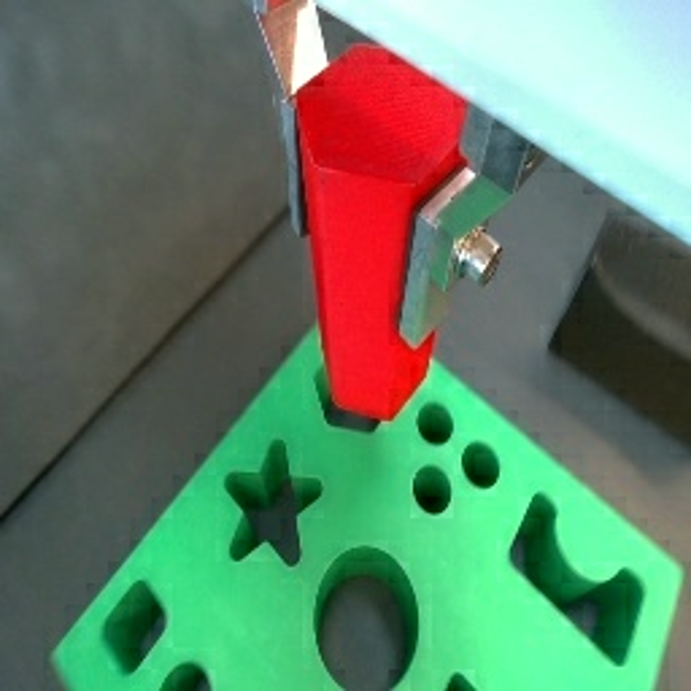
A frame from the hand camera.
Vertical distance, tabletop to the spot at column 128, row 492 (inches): 0.0
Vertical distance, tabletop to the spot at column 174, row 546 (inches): 1.9
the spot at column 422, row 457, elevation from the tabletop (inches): 1.9
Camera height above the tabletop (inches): 11.1
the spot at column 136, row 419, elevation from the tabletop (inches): 0.0
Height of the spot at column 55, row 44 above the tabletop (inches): 5.4
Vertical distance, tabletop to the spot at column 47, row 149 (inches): 4.2
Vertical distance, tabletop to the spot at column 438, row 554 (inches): 1.9
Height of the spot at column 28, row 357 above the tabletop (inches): 1.9
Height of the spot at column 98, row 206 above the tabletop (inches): 3.0
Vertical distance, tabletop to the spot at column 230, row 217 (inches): 0.9
